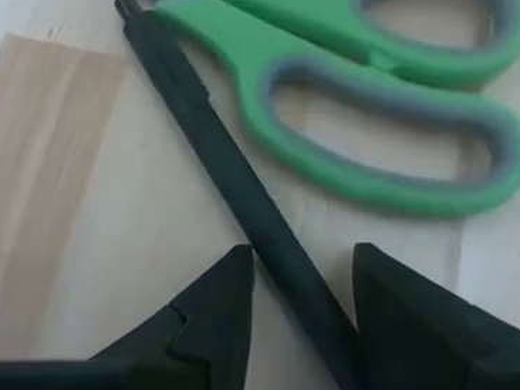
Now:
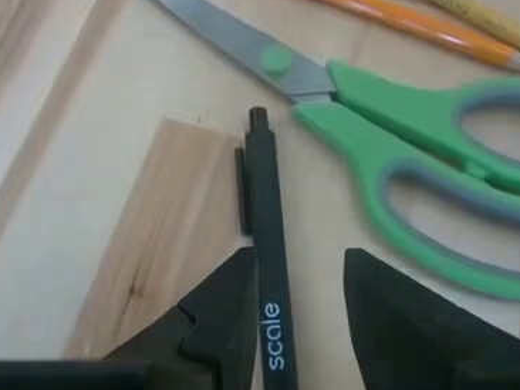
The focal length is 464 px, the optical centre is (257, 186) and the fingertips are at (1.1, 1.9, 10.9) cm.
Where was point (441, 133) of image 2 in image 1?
[338, 20]
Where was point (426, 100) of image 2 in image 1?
out of view
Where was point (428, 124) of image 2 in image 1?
[322, 11]
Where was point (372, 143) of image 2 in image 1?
[254, 40]
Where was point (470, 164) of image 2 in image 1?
[376, 55]
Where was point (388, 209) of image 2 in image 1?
[275, 118]
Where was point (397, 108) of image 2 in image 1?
out of view
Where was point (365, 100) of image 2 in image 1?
out of view
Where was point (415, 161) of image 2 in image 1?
[310, 58]
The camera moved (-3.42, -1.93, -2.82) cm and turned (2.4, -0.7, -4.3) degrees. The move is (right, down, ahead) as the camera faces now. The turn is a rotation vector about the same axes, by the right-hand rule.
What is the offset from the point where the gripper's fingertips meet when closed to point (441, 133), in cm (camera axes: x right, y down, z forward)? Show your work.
In image 1: (338, 20)
Lens distortion: small
With the camera's turn undone = (338, 20) rotated by (-2.4, 0.7, 4.3) degrees = (354, 48)
Shift in x = 354 − 441 = -87 px
Pixels from centre = 354 − 257 = 97 px
Depth = (focal length × move right − pixels from centre × move ahead) / shift = (464 × (-3.42) − 97 × (-2.82)) / (-87) = (-1586.88 − (-273.54)) / (-87) = -1313.34 / (-87) = 15.1 cm
Right of the camera = (x − centre x) × depth / focal length = (441 − 257) × 15.1 / 464 = 6.0 cm
Down from the camera = (y − centre y) × depth / focal length = (133 − 186) × 15.1 / 464 = -1.7 cm
From the fingertips = (right, down, depth) − fingertips = (6.0, -1.7, 15.1) − (1.1, 1.9, 10.9) = (4.9, -3.6, 4.2) cm
Would the fingertips close on that exact spot? no
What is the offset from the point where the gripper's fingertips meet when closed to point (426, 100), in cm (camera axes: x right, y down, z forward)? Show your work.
In image 1: out of view, so can't triangulate
Depth by eye ≈ 15.5 cm
Right of the camera = (x − centre x) × depth / focal length = (426 − 257) × 15.5 / 464 = 5.6 cm
Down from the camera = (y − centre y) × depth / focal length = (100 − 186) × 15.5 / 464 = -2.9 cm
From the fingertips = (right, down, depth) − fingertips = (5.6, -2.9, 15.5) − (1.1, 1.9, 10.9) = (4.5, -4.8, 4.6) cm
Would the fingertips close on that exact spot? no
